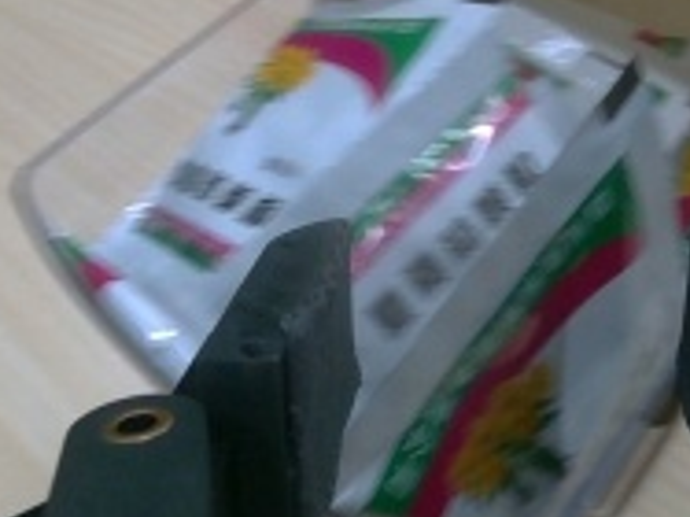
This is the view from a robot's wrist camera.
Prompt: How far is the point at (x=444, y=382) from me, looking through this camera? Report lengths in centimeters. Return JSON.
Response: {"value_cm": 12.3}

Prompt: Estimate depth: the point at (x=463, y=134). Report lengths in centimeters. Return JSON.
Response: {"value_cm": 14.1}

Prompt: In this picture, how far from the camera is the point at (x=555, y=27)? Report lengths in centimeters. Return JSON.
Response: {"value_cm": 19.7}

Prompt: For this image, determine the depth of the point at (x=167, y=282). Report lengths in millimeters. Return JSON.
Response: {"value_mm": 145}

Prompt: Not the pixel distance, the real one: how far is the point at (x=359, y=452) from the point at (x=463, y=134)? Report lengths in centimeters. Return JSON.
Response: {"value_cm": 5.8}

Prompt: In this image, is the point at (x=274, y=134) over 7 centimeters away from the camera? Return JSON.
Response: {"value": true}

